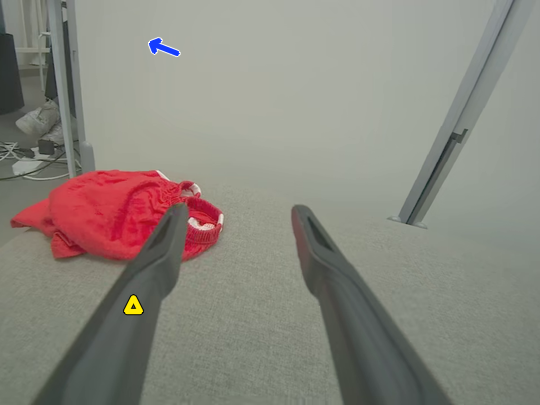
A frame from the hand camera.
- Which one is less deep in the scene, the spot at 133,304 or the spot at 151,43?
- the spot at 133,304
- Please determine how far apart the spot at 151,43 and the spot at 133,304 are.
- 82.4 centimeters
